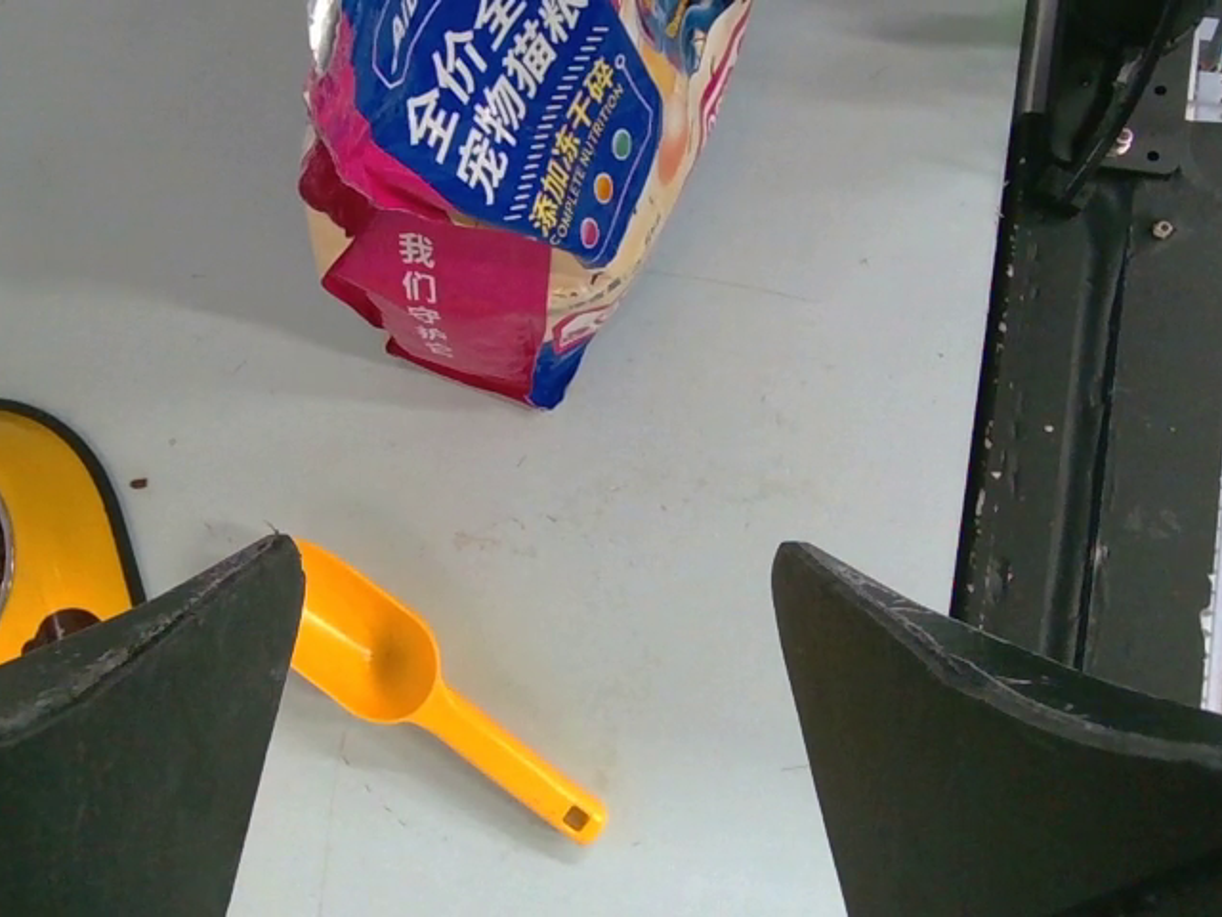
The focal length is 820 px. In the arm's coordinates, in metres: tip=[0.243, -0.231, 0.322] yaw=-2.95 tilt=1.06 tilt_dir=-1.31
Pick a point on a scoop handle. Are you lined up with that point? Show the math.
Scoop handle: at (472, 734)
Going straight down, the gripper lands at: (601, 591)
Gap right in the image ≈ -0.065 m
Gap up in the image ≈ -0.072 m
Image right, in the arm's axes = (cos(yaw), sin(yaw)) = (cos(-2.95), sin(-2.95)) = (-0.982, -0.190)
Image up, in the arm's axes = (-sin(yaw), cos(yaw)) = (0.190, -0.982)
Move = gap right × image right + gap up × image up = -0.065 × (-0.982, -0.190) + (-0.072) × (0.190, -0.982) = (0.050, 0.083) m
Goal = tip + move = (0.243, -0.231) + (0.050, 0.083) = (0.293, -0.148) m
Distance to move = √(0.050² + 0.083²) = 0.097 m
Lined up (within 0.02 m)? 0.097 ≥ 0.02, so no
